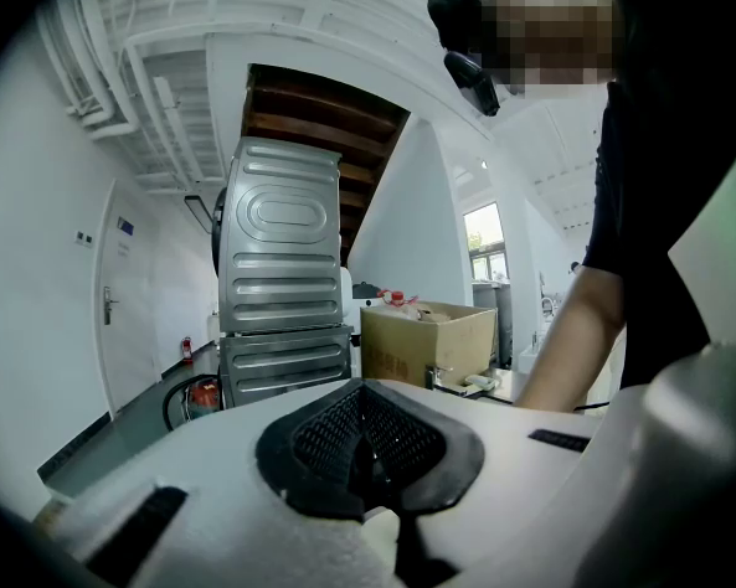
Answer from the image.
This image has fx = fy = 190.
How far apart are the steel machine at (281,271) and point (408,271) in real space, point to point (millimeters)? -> ~1164 mm
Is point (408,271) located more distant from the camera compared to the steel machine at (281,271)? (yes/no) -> yes
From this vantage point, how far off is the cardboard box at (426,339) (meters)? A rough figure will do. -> ~0.71 m
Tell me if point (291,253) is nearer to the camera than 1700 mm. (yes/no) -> yes
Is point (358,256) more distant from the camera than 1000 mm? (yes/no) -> yes
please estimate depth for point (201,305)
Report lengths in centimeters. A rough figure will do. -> ~323 cm
